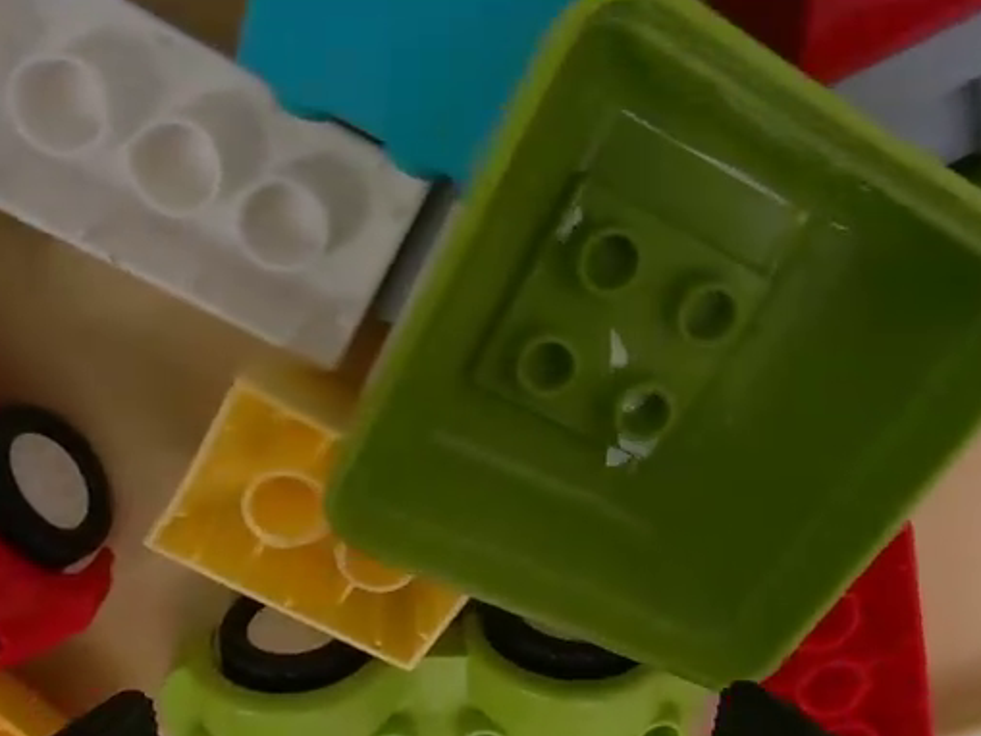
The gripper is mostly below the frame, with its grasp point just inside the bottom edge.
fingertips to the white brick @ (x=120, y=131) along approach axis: 42 mm
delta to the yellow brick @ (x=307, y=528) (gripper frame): Left 20 mm; up 11 mm; forward 30 mm
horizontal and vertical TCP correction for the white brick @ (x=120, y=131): Left 44 mm; up 67 mm
